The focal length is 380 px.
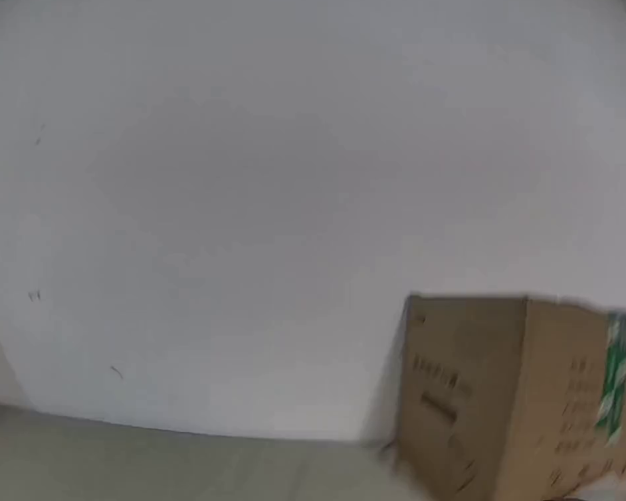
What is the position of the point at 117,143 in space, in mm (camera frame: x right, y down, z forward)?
(-650, -383, 1155)

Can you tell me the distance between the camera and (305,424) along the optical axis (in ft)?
3.628

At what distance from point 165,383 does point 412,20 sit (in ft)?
5.245

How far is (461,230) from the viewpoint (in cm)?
122.4

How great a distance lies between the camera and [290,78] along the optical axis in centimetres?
123.9

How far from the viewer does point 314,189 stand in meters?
1.198

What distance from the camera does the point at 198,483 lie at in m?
0.722

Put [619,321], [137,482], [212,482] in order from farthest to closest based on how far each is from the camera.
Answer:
[212,482] → [137,482] → [619,321]

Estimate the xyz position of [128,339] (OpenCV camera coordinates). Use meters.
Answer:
(-0.587, 0.264, 1.083)

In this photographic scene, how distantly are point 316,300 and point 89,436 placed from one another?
81.2 centimetres

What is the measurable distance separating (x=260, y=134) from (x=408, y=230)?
0.570m

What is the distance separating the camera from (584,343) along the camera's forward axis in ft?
1.904

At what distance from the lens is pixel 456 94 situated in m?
1.287

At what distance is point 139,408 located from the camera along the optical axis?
105.7cm

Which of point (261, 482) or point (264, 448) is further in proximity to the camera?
point (264, 448)

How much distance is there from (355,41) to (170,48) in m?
0.662

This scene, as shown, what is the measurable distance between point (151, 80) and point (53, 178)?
0.478m

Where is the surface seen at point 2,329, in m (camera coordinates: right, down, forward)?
(-1.115, 0.226, 1.035)

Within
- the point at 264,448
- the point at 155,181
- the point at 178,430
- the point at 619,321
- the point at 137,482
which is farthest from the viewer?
the point at 155,181

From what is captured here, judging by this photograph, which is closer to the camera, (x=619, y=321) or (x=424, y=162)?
(x=619, y=321)

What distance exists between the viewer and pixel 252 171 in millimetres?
1187

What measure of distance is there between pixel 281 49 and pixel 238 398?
1197 millimetres

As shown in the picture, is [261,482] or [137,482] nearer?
[137,482]
